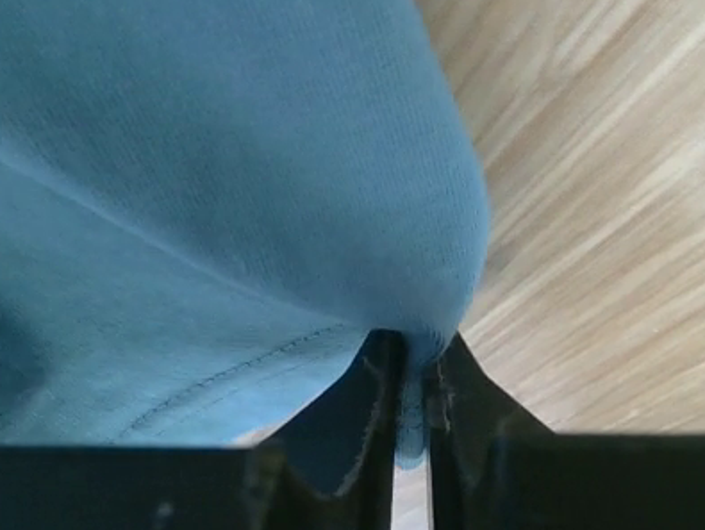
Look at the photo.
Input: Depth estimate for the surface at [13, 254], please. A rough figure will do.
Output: It's about 13 cm away.
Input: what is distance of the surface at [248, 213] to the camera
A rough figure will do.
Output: It's about 11 cm away.
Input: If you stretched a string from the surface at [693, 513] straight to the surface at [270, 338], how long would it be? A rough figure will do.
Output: About 12 cm.
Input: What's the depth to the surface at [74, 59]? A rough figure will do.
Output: It's roughly 9 cm from the lens.
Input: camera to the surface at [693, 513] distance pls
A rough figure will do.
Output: Its depth is about 3 cm.
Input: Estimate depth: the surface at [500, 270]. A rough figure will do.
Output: Looks like 13 cm.
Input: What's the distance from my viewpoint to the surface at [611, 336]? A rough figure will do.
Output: Close to 15 cm.
